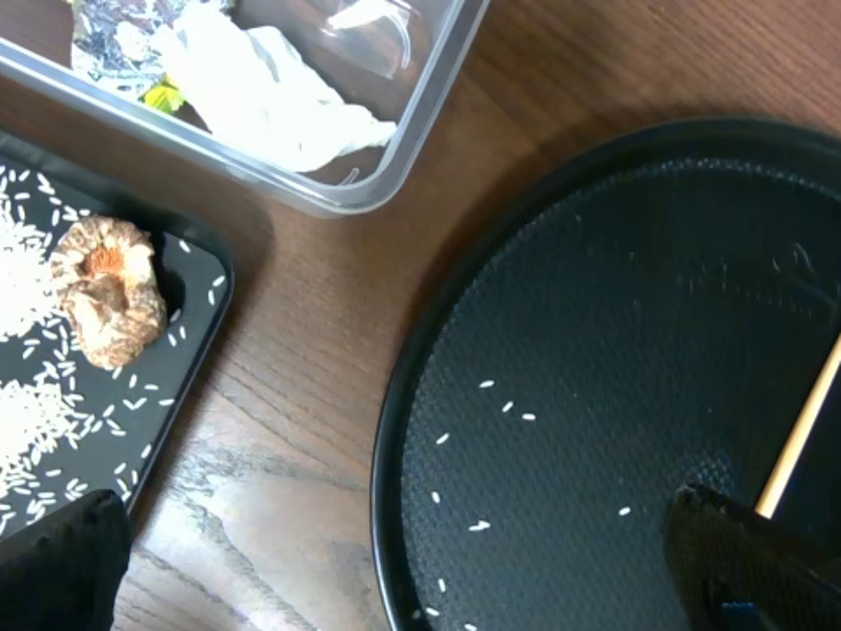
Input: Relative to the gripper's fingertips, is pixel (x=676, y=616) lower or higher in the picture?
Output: Lower
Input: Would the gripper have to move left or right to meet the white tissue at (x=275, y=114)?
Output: Left
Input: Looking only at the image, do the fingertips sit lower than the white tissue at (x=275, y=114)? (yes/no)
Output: Yes
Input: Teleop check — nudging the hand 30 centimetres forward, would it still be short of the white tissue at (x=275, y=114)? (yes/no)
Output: No
